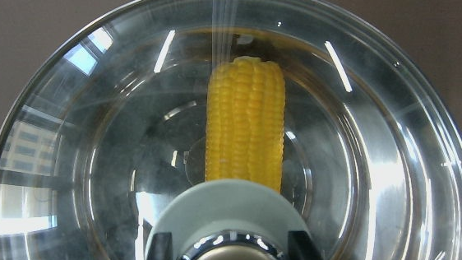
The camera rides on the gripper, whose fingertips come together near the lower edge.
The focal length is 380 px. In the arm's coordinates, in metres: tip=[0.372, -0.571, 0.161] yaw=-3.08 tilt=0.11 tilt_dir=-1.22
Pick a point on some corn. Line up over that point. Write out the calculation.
Corn: pixel (245, 108)
Where the gripper would land: (229, 252)
Offset right in the picture ≈ 0.013 m
Offset up in the picture ≈ 0.061 m
Picture right, in the arm's axes = (cos(yaw), sin(yaw)) = (cos(-3.08), sin(-3.08)) = (-0.998, -0.062)
Picture up, in the arm's axes = (-sin(yaw), cos(yaw)) = (0.062, -0.998)
Move = offset right × picture right + offset up × picture up = 0.013 × (-0.998, -0.062) + 0.061 × (0.062, -0.998) = (-0.009, -0.062) m
Target = tip + move = (0.372, -0.571) + (-0.009, -0.062) = (0.363, -0.633) m
Length of the move = √((-0.009)² + (-0.062)²) = 0.063 m
Lined up already (within 0.02 m)? 0.063 ≥ 0.02, so no
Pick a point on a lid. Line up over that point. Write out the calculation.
Lid: pixel (101, 141)
Where the gripper would land: (229, 252)
Offset right in the picture ≈ -0.079 m
Offset up in the picture ≈ 0.042 m
Picture right, in the arm's axes = (cos(yaw), sin(yaw)) = (cos(-3.08), sin(-3.08)) = (-0.998, -0.062)
Picture up, in the arm's axes = (-sin(yaw), cos(yaw)) = (0.062, -0.998)
Move = offset right × picture right + offset up × picture up = -0.079 × (-0.998, -0.062) + 0.042 × (0.062, -0.998) = (0.081, -0.037) m
Target = tip + move = (0.372, -0.571) + (0.081, -0.037) = (0.453, -0.608) m
Length of the move = √(0.081² + (-0.037)²) = 0.089 m
Lined up already (within 0.02 m)? 0.089 ≥ 0.02, so no
